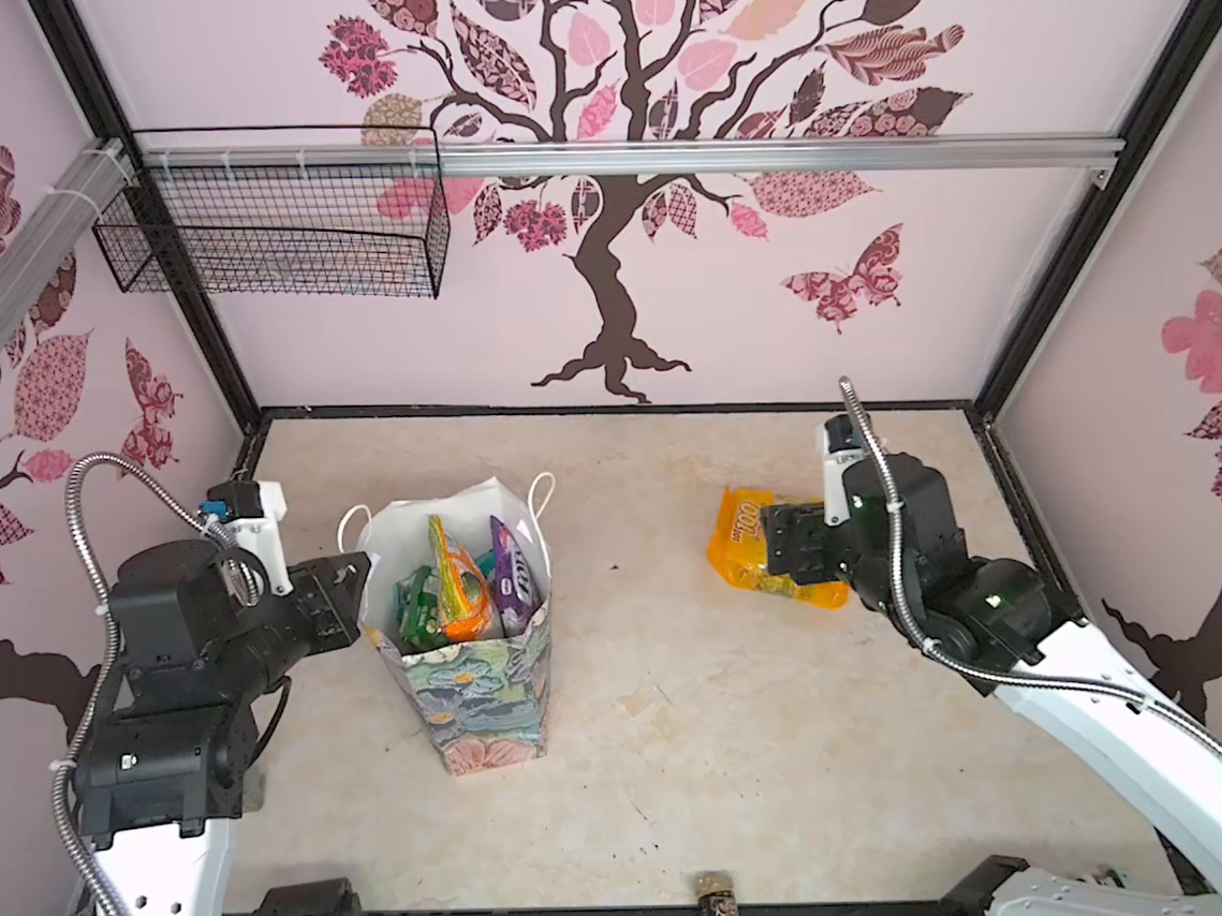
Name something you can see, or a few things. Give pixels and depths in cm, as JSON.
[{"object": "black wire basket", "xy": [223, 206], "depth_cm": 95.6}, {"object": "small brown black bottle", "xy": [719, 904], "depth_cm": 75.7}]
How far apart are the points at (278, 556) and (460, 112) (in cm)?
60.0
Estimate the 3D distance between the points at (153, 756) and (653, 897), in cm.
54.9
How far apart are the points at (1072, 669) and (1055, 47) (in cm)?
76.1
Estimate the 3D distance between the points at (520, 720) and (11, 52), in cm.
84.3
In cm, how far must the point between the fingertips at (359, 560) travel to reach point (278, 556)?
11.0
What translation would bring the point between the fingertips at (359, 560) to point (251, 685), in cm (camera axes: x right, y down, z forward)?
-2.8, 6.9, -15.7
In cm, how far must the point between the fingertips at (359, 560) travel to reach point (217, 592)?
19.5
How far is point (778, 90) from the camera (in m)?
0.904
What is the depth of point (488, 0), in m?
0.825
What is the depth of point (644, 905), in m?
0.795
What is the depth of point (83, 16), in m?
0.815
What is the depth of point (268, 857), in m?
0.818
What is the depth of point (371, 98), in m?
0.899
